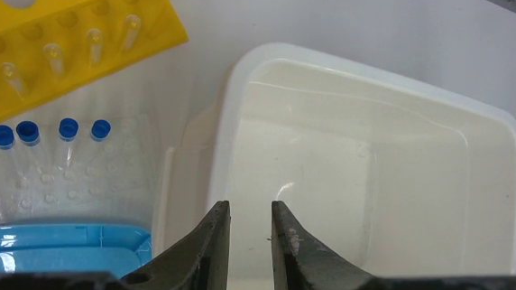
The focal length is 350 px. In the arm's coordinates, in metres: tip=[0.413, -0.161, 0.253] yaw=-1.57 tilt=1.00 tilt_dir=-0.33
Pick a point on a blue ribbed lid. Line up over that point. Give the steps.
Blue ribbed lid: pixel (1, 134)
Going straight down, the gripper lands at: (190, 198)
Error right in the image ~ -0.114 m
Error up in the image ~ 0.045 m
Image right, in the arm's axes = (cos(yaw), sin(yaw)) = (cos(-1.57), sin(-1.57)) = (0.001, -1.000)
Image up, in the arm's axes = (-sin(yaw), cos(yaw)) = (1.000, 0.001)
Move = error right * image right + error up * image up = -0.114 * (0.001, -1.000) + 0.045 * (1.000, 0.001) = (0.045, 0.114) m
Target = tip + move = (0.413, -0.161) + (0.045, 0.114) = (0.458, -0.047) m
Distance to move = sqrt(0.045**2 + 0.114**2) = 0.123 m
Lined up to begin with (within 0.02 m)? 0.123 >= 0.02, so no
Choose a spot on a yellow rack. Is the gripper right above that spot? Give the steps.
Yellow rack: pixel (29, 52)
Going straight down, the gripper lands at: (190, 198)
Error right in the image ~ -0.107 m
Error up in the image ~ 0.125 m
Image right, in the arm's axes = (cos(yaw), sin(yaw)) = (cos(-1.57), sin(-1.57)) = (0.001, -1.000)
Image up, in the arm's axes = (-sin(yaw), cos(yaw)) = (1.000, 0.001)
Move = error right * image right + error up * image up = -0.107 * (0.001, -1.000) + 0.125 * (1.000, 0.001) = (0.125, 0.107) m
Target = tip + move = (0.413, -0.161) + (0.125, 0.107) = (0.538, -0.054) m
Distance to move = sqrt(0.125**2 + 0.107**2) = 0.165 m
Lined up (within 0.02 m)? 0.165 >= 0.02, so no
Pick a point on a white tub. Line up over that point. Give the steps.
White tub: pixel (400, 170)
Going straight down, the gripper lands at: (190, 198)
Error right in the image ~ 0.310 m
Error up in the image ~ 0.021 m
Image right, in the arm's axes = (cos(yaw), sin(yaw)) = (cos(-1.57), sin(-1.57)) = (0.001, -1.000)
Image up, in the arm's axes = (-sin(yaw), cos(yaw)) = (1.000, 0.001)
Move = error right * image right + error up * image up = 0.310 * (0.001, -1.000) + 0.021 * (1.000, 0.001) = (0.021, -0.310) m
Target = tip + move = (0.413, -0.161) + (0.021, -0.310) = (0.434, -0.471) m
Distance to move = sqrt(0.021**2 + (-0.310)**2) = 0.311 m
Lined up to begin with (within 0.02 m)? 0.311 >= 0.02, so no
